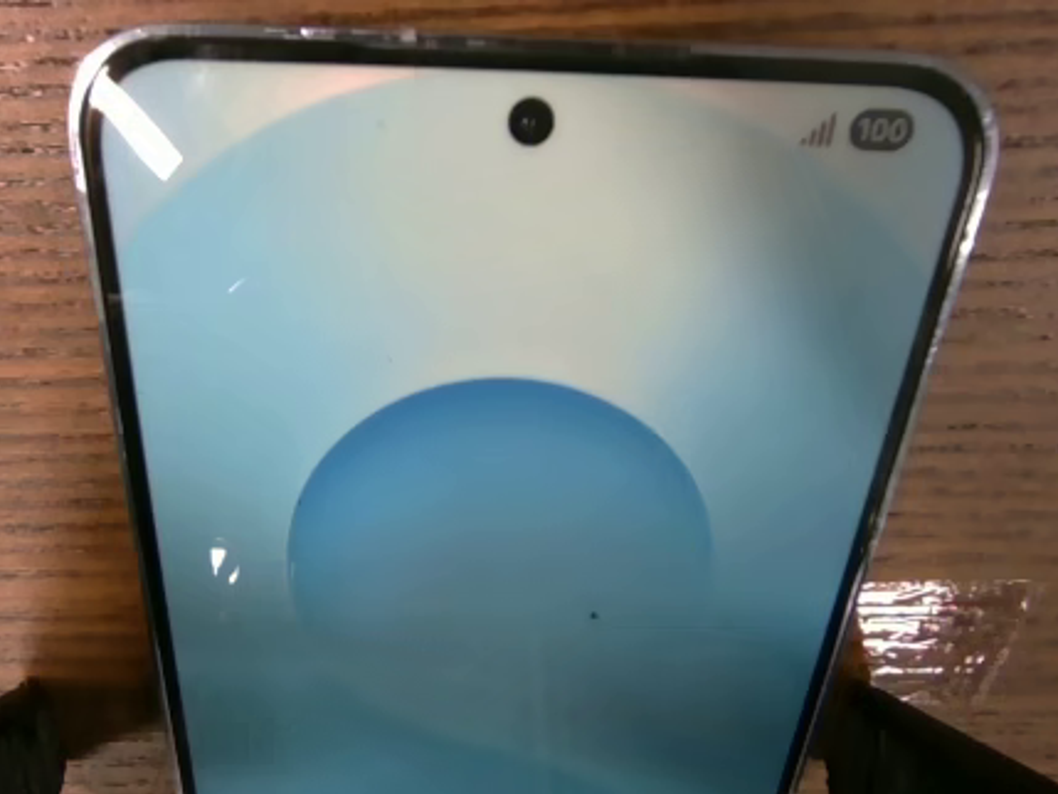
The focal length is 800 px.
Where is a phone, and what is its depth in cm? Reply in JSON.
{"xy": [529, 282], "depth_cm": 6.6}
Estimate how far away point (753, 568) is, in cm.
7.9
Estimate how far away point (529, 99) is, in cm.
6.0
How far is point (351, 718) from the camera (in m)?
0.087
